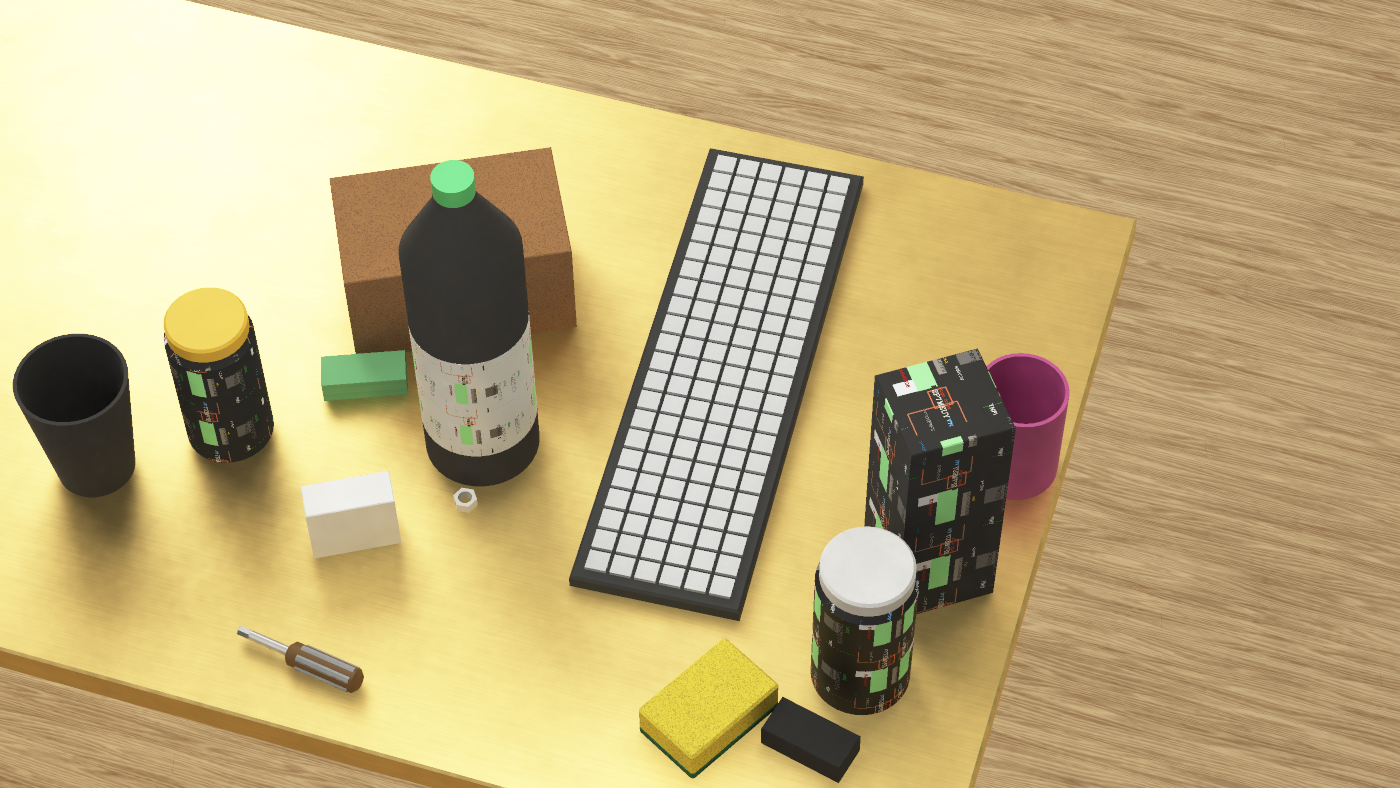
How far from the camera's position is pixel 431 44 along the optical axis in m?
3.547

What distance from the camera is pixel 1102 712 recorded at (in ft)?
9.798

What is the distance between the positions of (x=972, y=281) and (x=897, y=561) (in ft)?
1.314

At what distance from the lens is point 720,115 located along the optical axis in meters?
3.475

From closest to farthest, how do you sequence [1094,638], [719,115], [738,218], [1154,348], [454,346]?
1. [454,346]
2. [738,218]
3. [1094,638]
4. [1154,348]
5. [719,115]

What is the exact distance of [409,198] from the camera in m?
2.260

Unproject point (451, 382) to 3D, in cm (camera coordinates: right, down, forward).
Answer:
(-18.0, -0.8, 211.1)

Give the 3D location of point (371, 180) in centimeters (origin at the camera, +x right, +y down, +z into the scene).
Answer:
(-25.7, -16.7, 227.1)

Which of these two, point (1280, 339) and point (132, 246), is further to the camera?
point (1280, 339)

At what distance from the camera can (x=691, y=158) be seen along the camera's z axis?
2.409m

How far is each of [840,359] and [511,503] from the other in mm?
288

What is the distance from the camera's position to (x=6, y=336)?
230.4 cm

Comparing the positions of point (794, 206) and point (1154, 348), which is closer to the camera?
point (794, 206)

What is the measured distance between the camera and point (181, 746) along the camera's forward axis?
2970 mm

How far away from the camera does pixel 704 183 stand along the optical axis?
2.375 metres

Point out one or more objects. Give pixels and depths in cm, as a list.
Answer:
- cup [77,394]: 220.7 cm
- bottle [470,332]: 206.1 cm

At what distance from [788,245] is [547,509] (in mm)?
307

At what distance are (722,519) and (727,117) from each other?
1365mm
